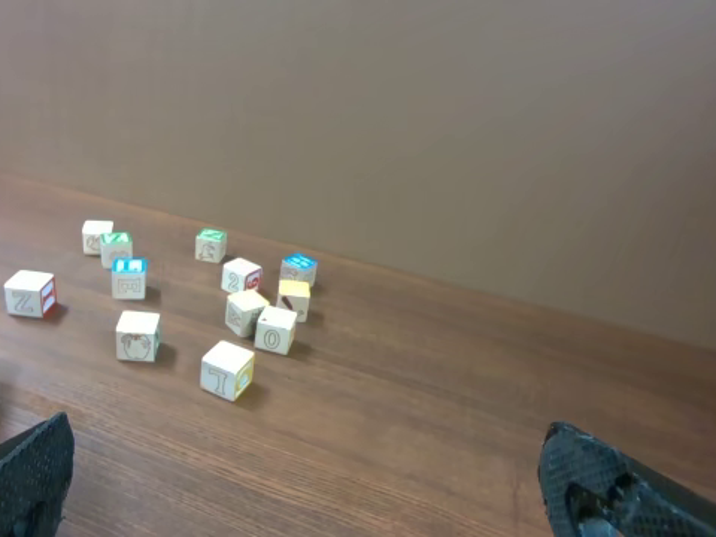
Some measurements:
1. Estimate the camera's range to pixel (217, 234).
It's 55.3 cm away.
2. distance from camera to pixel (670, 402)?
Estimated at 48.3 cm.
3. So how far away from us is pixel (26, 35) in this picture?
Pixel (26, 35) sits about 60.5 cm away.
